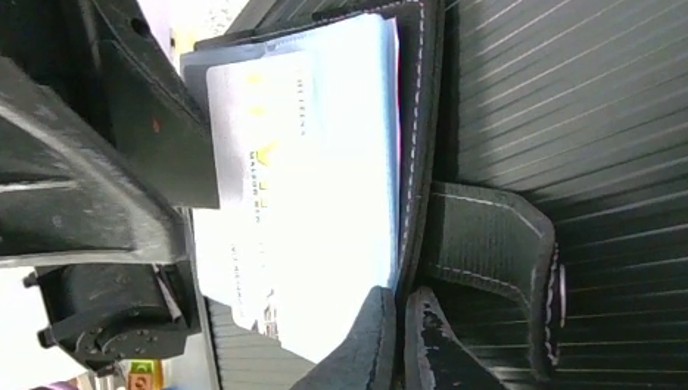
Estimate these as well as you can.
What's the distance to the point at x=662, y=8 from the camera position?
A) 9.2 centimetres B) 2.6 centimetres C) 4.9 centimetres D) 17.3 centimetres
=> A
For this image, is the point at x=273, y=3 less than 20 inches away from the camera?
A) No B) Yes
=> B
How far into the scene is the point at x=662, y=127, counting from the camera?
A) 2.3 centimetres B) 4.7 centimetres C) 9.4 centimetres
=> C
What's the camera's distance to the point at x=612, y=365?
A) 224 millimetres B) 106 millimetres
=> B
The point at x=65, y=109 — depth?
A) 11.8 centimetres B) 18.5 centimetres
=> B
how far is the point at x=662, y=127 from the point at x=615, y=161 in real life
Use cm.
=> 1.0 centimetres
